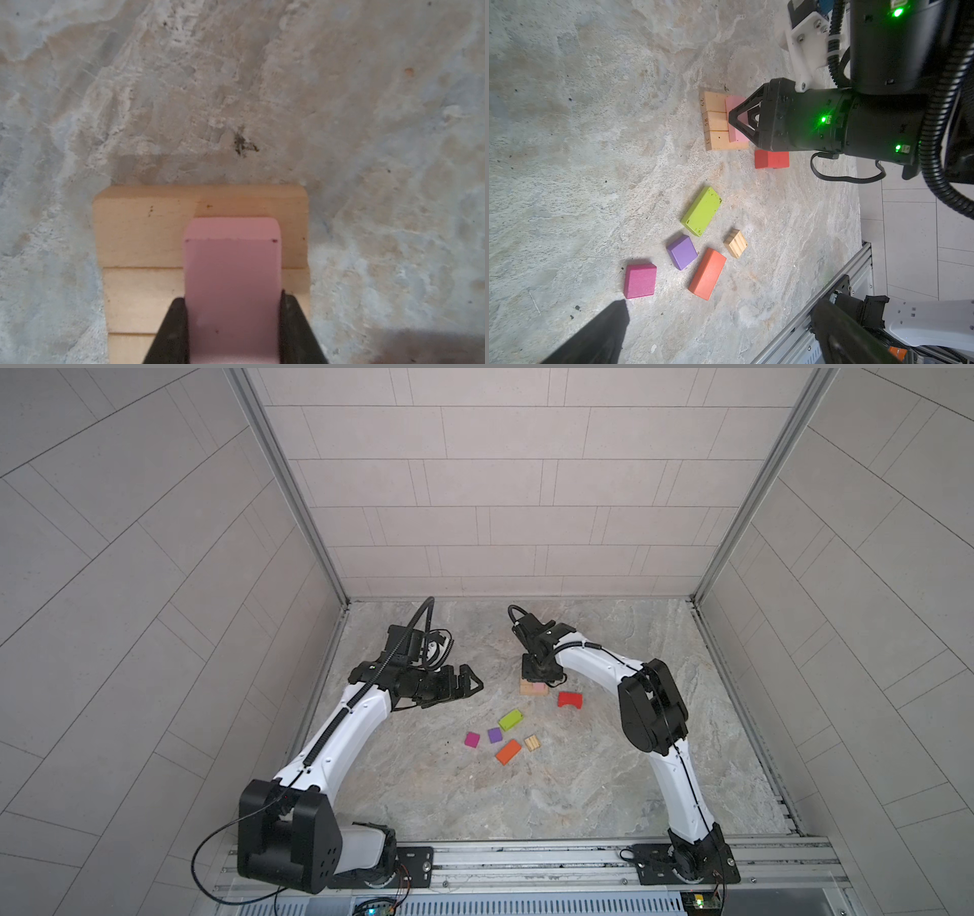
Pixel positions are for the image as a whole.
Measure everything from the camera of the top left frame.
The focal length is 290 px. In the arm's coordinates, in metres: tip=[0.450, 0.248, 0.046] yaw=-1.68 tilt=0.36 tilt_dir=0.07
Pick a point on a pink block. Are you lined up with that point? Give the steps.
Pink block: at (232, 258)
Where the gripper would land: (233, 312)
Error right in the image ≈ 0.000 m
Error up in the image ≈ 0.019 m
Image right, in the arm's axes = (cos(yaw), sin(yaw)) = (cos(-1.68), sin(-1.68)) = (-0.109, -0.994)
Image up, in the arm's axes = (-sin(yaw), cos(yaw)) = (0.994, -0.109)
Move = error right × image right + error up × image up = 0.000 × (-0.109, -0.994) + 0.019 × (0.994, -0.109) = (0.019, -0.002) m
Target = tip + move = (0.450, 0.248) + (0.019, -0.002) = (0.469, 0.246) m
Distance to move = √(0.019² + (-0.002)²) = 0.019 m
Lined up (within 0.02 m)? 0.019 < 0.02, so yes
